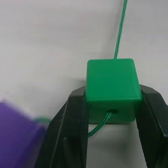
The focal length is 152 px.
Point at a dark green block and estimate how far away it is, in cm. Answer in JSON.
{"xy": [111, 87], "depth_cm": 7.9}
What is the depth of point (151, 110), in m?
0.065
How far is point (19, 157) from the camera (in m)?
0.071
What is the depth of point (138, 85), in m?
0.079
